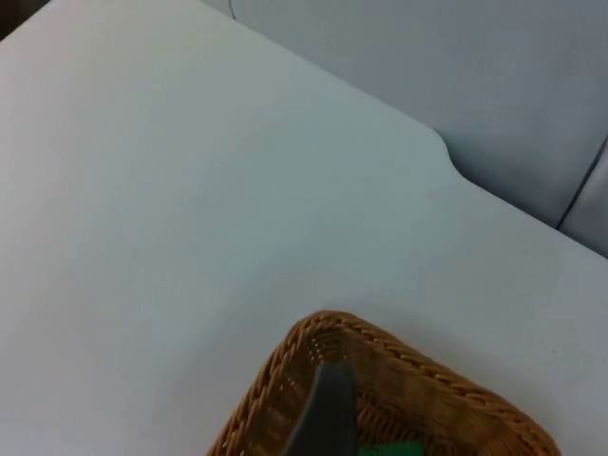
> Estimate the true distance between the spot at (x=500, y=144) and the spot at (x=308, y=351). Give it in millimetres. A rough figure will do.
243 millimeters
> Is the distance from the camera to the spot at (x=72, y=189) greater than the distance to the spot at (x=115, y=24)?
no
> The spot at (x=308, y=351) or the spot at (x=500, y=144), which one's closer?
the spot at (x=308, y=351)
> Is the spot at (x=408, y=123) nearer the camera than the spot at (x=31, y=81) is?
yes
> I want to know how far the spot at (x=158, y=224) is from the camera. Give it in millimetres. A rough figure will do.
539 millimeters
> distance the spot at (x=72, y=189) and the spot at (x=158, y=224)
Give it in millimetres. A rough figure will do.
102 millimeters
